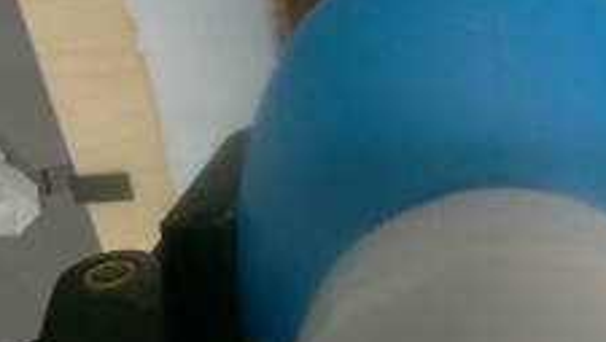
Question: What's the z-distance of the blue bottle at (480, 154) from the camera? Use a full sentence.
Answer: The blue bottle at (480, 154) is at a depth of 7.3 cm.

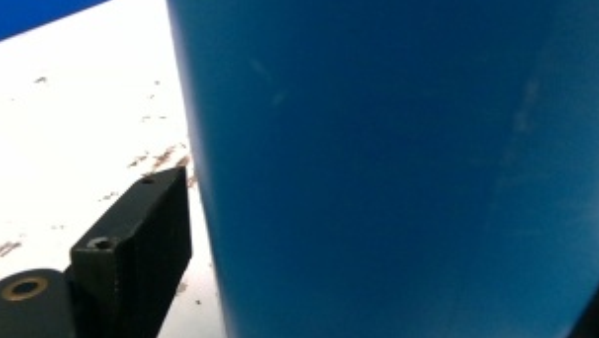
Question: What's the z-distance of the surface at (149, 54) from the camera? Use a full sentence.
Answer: The surface at (149, 54) is at a depth of 30.0 cm.

